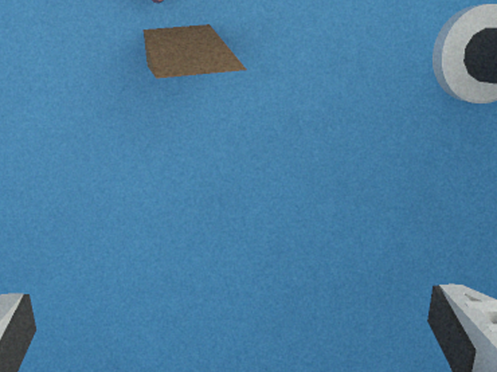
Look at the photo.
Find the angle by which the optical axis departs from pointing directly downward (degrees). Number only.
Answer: 18
